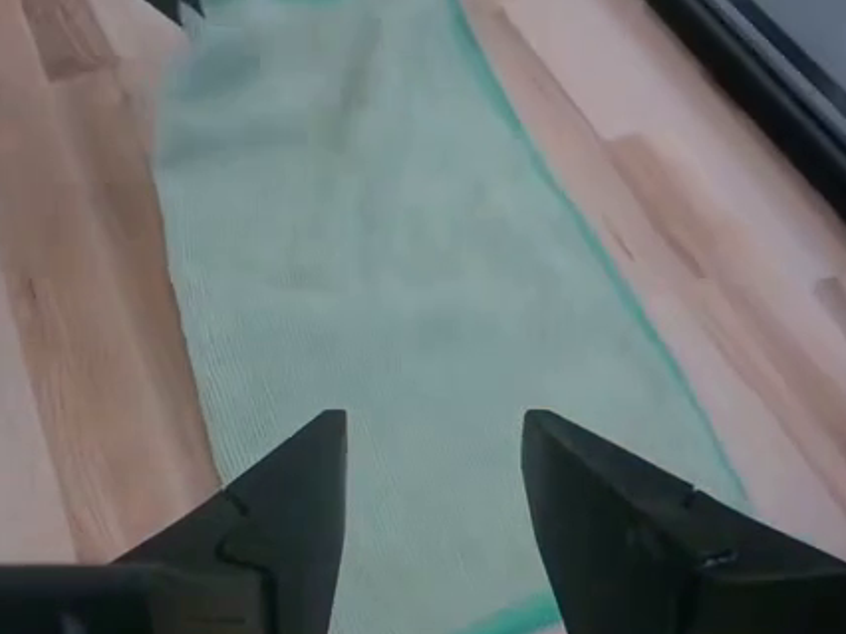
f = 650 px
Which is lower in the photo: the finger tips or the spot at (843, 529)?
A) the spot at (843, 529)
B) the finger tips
A) the spot at (843, 529)
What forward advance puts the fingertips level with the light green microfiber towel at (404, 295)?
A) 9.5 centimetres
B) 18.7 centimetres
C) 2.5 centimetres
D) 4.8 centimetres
B) 18.7 centimetres
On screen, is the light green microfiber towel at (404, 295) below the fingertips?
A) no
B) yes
A) no
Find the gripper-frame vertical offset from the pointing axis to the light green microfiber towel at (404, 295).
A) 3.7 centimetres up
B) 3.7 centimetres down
B) 3.7 centimetres down
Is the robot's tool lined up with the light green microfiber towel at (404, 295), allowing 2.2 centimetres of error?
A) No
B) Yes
A) No
